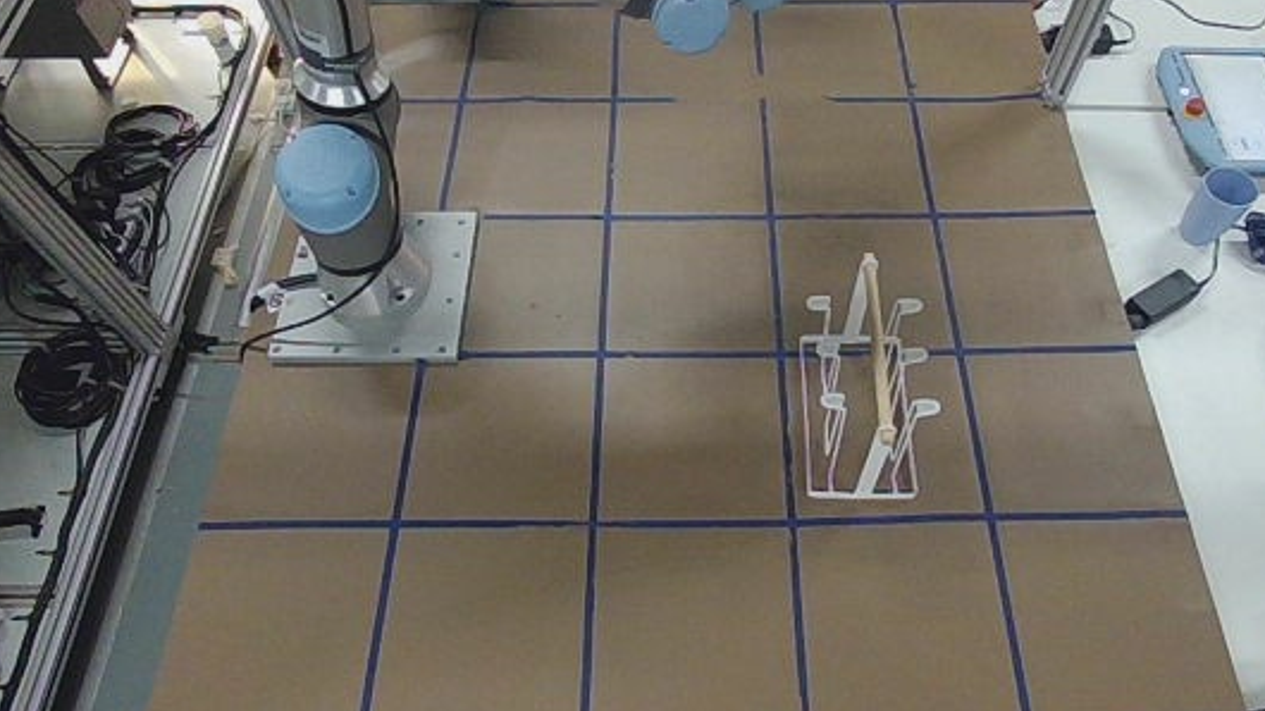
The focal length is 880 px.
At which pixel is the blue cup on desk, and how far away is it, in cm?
(1225, 194), 130.7 cm
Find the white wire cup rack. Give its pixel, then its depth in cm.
(860, 413), 113.2 cm
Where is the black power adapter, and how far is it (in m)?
(1139, 308), 1.270 m
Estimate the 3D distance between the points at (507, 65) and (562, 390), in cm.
63.8
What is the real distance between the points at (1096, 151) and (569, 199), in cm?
88.3
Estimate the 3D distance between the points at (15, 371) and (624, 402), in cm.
159.5
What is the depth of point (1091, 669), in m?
0.97
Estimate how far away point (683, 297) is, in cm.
122.8
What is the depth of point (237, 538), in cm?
105.6
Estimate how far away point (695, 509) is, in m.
1.07
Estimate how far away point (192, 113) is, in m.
2.31
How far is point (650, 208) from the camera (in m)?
1.31
